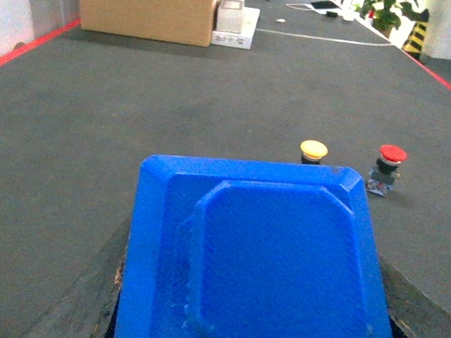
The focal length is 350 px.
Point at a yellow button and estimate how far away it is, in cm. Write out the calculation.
Pixel: (314, 150)
Opposite edges: (301, 152), (328, 152)
Size in the image = 328 − 301 = 27 px
Physical size ≈ 4.0 cm
Distance = focal length × physical size / size in the image = 350 × 4.0 / 27 = 51.9 cm
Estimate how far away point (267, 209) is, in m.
0.066
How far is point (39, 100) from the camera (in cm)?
76.1
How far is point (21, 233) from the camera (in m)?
0.444
